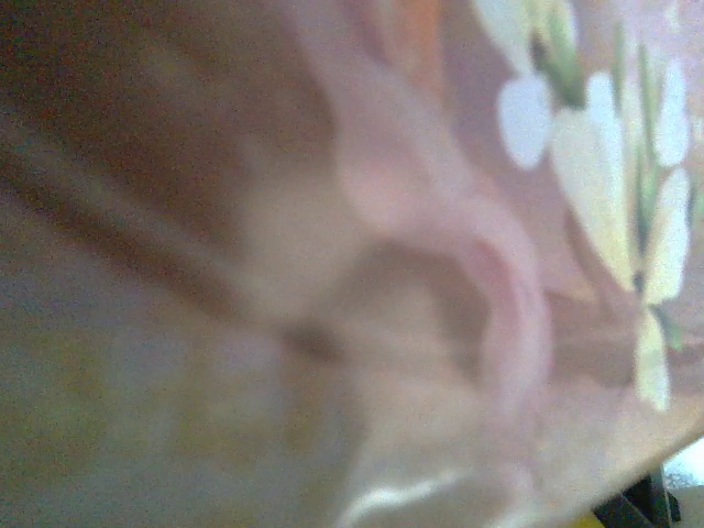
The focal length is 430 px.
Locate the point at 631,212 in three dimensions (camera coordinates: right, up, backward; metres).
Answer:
(0.136, 0.026, -0.212)

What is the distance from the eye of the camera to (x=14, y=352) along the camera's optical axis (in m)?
0.072

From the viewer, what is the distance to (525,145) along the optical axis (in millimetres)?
166

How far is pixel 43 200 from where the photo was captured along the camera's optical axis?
7.4cm

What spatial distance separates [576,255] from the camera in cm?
18.3

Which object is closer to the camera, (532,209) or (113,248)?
(113,248)

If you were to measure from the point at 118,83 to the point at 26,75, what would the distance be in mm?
13

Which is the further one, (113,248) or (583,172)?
(583,172)

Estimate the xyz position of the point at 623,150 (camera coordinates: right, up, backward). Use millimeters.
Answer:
(129, 56, -208)

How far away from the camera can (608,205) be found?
0.657 ft

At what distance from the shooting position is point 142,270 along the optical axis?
0.086 m

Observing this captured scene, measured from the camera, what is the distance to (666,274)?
9.12 inches

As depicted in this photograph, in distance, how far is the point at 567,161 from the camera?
0.597ft

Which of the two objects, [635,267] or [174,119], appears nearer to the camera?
[174,119]

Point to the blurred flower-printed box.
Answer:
[440, 165]

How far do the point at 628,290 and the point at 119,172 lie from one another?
219 millimetres

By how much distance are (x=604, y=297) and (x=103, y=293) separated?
19.4cm

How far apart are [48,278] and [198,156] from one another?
3.6 cm
